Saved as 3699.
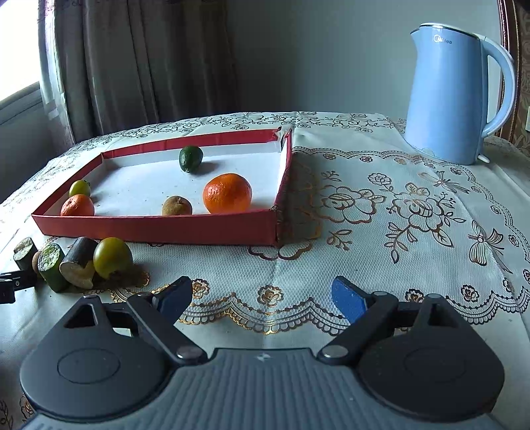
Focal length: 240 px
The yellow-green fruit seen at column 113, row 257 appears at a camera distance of 16.4 centimeters.
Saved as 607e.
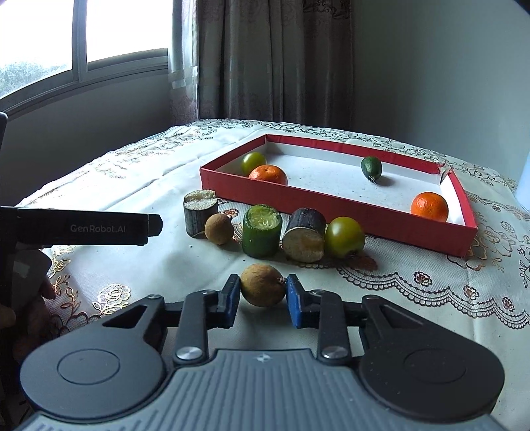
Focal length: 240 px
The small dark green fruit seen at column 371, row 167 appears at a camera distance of 31.4 centimeters.
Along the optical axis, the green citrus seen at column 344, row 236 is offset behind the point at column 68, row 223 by 8.2 centimeters.
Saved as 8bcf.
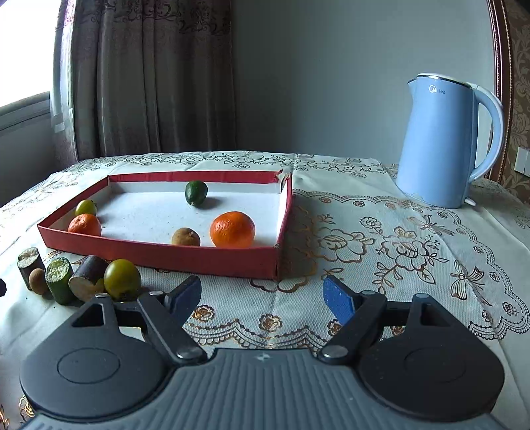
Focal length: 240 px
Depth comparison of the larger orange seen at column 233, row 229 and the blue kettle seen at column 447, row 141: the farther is the blue kettle.
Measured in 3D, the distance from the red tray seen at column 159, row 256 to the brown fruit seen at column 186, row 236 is 3.3 centimeters.
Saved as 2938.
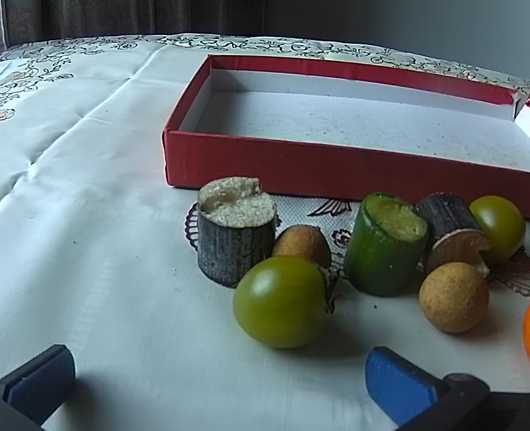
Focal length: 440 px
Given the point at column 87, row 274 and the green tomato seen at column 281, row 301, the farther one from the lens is the point at column 87, row 274.
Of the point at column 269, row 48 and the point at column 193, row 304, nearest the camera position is the point at column 193, row 304.
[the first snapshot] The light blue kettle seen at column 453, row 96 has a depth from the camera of 25.6 centimeters.
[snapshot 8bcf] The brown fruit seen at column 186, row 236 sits 22.9 centimeters from the camera.
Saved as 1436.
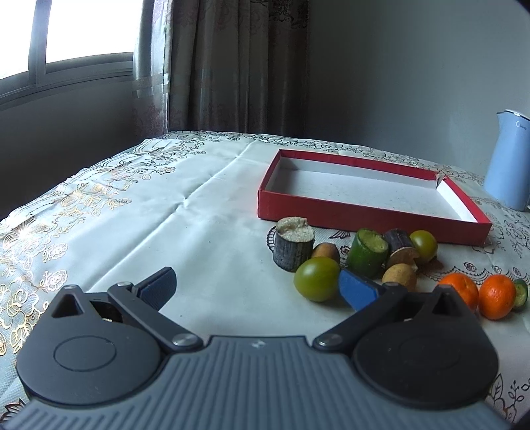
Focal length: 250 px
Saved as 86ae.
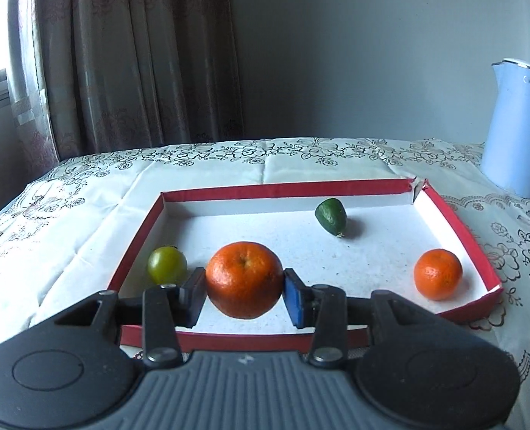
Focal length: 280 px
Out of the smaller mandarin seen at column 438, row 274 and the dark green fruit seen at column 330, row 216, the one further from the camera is the dark green fruit.
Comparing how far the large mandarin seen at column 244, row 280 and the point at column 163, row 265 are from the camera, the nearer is the large mandarin seen at column 244, row 280.
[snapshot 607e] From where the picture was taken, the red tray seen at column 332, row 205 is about 22.4 centimeters away.
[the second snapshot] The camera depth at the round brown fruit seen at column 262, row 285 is 12.8 centimeters.
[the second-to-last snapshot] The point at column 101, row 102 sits 65.4 centimeters from the camera.
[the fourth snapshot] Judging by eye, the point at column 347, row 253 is 19.3 centimeters from the camera.
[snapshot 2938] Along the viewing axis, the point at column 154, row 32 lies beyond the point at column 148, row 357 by 73.9 centimeters.
